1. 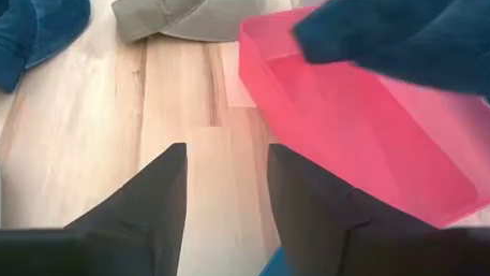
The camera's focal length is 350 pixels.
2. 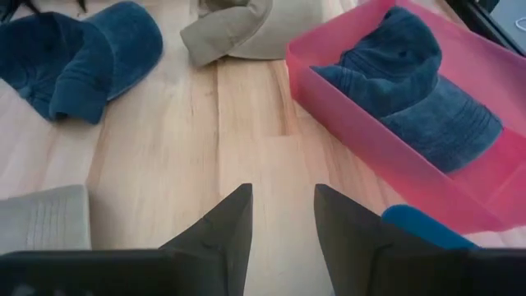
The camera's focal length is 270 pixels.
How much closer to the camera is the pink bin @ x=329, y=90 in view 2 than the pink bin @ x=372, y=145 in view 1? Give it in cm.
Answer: 10.6 centimetres.
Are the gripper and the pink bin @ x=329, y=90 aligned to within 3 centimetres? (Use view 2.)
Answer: No.
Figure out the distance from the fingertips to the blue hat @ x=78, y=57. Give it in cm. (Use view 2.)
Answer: ~31.3 centimetres.
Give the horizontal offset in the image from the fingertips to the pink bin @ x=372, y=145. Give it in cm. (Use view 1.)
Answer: Right: 17.1 centimetres.
